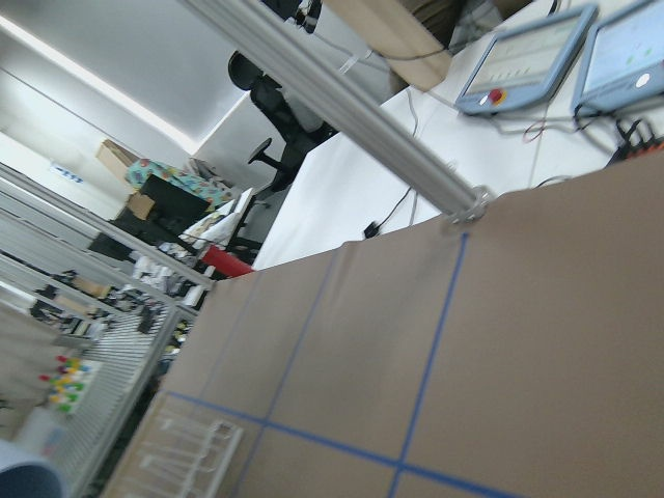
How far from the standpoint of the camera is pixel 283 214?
1.89 meters

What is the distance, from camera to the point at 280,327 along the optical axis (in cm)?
112.1

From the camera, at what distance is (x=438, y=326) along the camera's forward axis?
27.58 inches

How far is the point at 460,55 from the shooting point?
1338mm

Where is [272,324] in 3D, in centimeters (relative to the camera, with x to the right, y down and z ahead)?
(-14.6, 18.8, 116.8)

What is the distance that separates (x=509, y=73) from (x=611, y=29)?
0.24 metres

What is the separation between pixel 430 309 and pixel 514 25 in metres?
0.84

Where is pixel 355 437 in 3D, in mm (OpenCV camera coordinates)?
(35, 287, 722)

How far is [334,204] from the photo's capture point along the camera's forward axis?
153.9 cm

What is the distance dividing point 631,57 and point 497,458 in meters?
0.67

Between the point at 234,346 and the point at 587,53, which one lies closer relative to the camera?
the point at 587,53

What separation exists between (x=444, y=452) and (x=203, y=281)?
1.31 meters

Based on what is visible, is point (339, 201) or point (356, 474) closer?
point (356, 474)

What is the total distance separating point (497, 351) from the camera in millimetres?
596

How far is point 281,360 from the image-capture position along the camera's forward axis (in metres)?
1.03

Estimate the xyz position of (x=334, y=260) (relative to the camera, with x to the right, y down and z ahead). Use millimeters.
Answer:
(5, 31, 1079)

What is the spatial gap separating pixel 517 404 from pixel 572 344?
0.09 m

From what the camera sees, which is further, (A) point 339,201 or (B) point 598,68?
(A) point 339,201

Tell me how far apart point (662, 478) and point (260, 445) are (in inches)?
27.23

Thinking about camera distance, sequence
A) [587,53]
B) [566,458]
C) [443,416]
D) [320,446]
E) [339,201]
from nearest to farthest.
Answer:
[566,458] → [443,416] → [320,446] → [587,53] → [339,201]

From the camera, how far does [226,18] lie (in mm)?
561

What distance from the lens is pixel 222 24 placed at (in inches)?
22.51

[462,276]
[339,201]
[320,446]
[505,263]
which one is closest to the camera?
[505,263]
